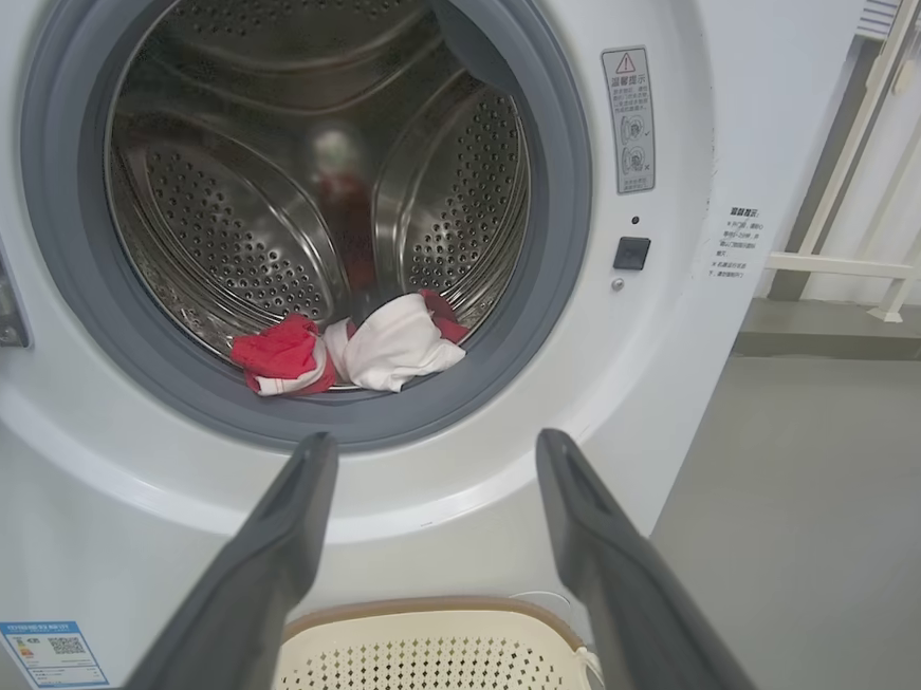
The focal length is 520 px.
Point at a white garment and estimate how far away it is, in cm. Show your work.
Pixel: (394, 351)
Edges: (379, 308), (407, 380)
Span in the image = √((407 - 379)² + (380 - 308)²) = 77 px
Actual span ≈ 6.5 cm
Distance = focal length · actual span / span in the image = 520 · 6.5 / 77 = 43.9 cm
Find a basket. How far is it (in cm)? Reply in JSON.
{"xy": [431, 676], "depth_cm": 51.1}
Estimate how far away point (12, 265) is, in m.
0.296
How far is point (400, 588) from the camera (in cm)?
47.3
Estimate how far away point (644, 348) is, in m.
0.381
